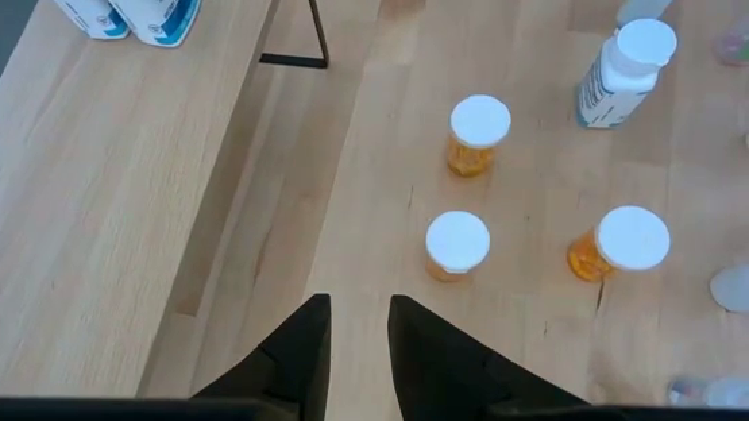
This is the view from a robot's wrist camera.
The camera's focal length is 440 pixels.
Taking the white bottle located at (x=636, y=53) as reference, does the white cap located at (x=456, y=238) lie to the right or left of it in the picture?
left
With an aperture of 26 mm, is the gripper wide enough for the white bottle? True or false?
false
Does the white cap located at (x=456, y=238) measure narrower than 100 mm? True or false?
true
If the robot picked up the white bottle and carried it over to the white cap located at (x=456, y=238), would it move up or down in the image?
down
